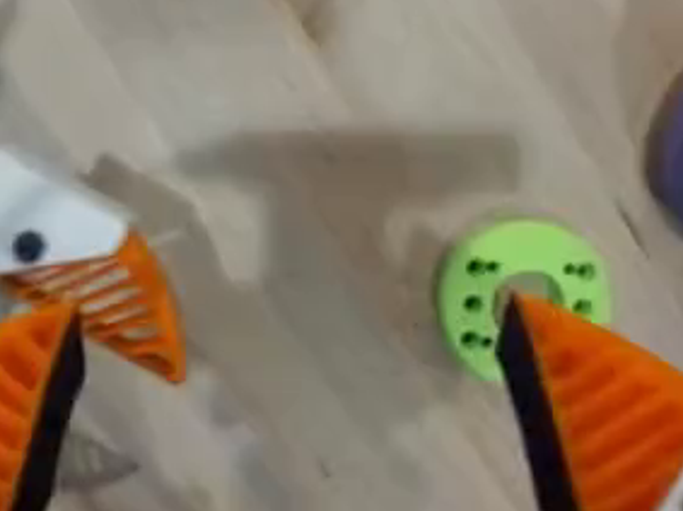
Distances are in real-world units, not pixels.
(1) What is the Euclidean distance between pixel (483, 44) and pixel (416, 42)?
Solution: ~35mm
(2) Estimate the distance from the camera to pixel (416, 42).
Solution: ~467mm
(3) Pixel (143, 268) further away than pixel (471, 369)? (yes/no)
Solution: no
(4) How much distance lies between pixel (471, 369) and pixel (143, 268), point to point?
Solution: ~247mm
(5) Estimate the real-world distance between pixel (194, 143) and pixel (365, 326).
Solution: ~135mm
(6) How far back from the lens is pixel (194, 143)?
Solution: ~461mm
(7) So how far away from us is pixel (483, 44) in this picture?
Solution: ~471mm
